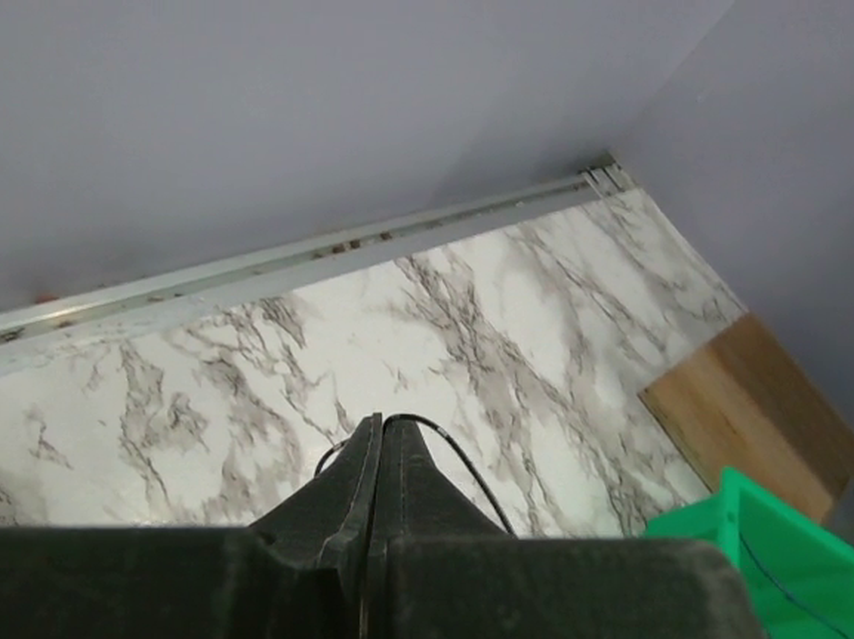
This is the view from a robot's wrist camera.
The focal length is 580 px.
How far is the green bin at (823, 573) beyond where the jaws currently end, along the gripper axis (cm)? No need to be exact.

5 cm.

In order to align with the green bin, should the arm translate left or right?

Right.

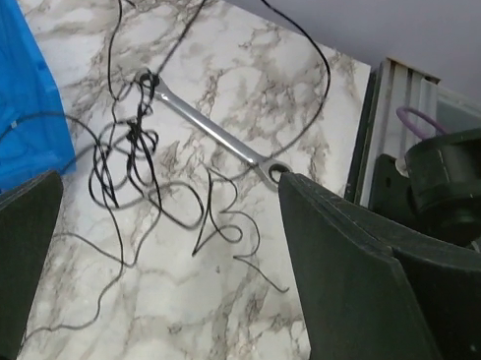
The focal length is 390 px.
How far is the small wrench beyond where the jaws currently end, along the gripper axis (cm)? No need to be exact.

18 cm.

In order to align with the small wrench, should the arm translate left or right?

Right.

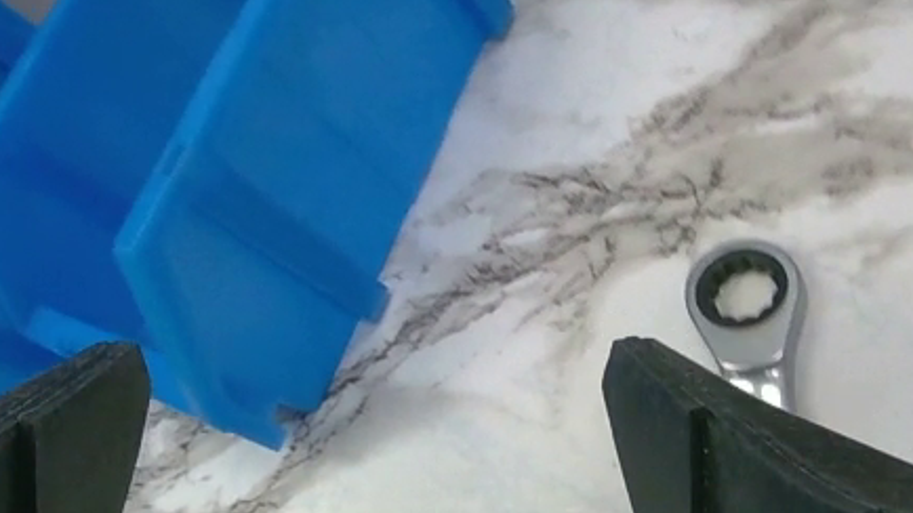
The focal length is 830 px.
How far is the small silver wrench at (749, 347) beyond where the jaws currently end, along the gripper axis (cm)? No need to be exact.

5 cm.

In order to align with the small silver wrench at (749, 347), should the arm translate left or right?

Right.

